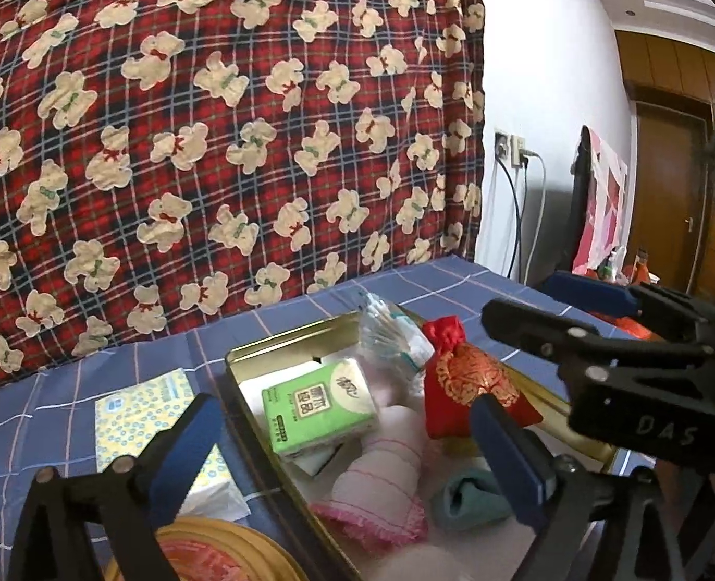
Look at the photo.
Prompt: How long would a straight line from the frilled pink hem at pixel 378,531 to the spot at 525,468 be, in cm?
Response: Just about 10.5cm.

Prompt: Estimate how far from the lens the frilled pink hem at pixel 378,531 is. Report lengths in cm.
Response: Maybe 13.0cm.

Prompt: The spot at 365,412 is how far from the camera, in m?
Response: 0.179m or so.

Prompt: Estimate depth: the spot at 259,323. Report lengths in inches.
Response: I'd estimate 16.6in.

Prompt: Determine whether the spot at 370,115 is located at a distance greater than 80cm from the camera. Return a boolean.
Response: False

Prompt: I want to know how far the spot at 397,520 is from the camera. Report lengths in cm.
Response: Looks like 13.8cm.

